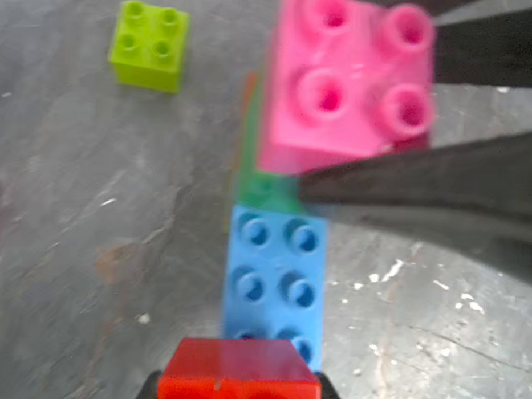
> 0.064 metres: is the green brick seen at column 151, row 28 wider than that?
no
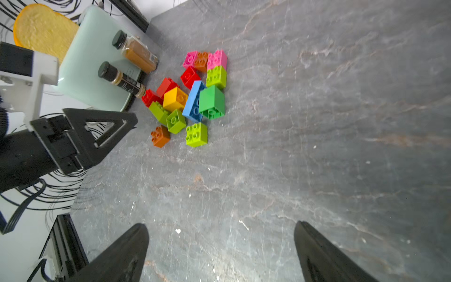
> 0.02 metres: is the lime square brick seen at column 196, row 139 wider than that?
yes
